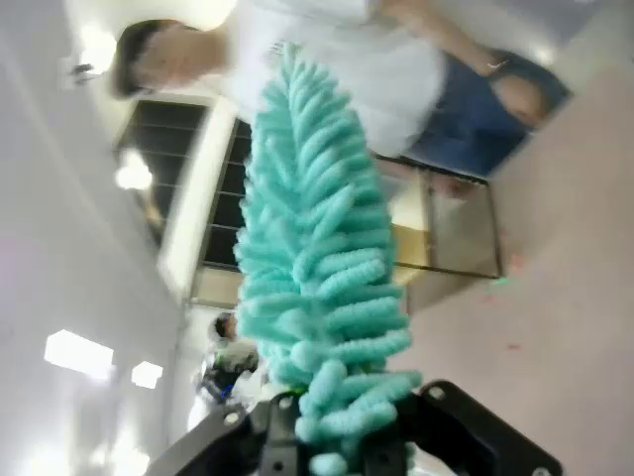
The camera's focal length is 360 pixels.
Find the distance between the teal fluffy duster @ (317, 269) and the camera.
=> About 0.114 m.
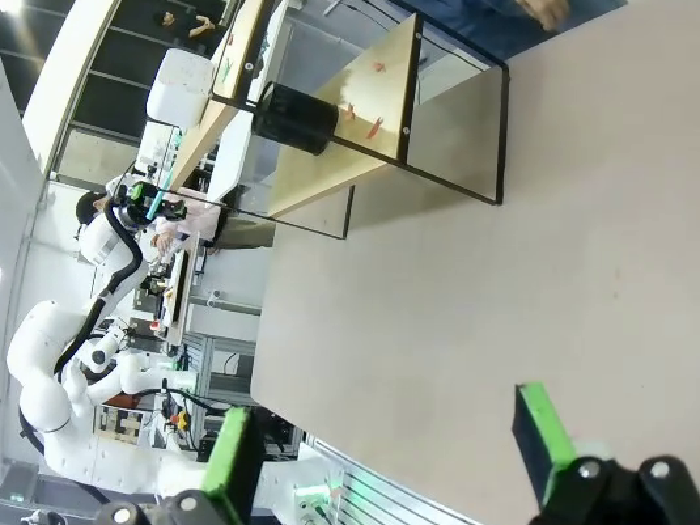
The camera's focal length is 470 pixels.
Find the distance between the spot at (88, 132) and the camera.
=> About 5.150 m.
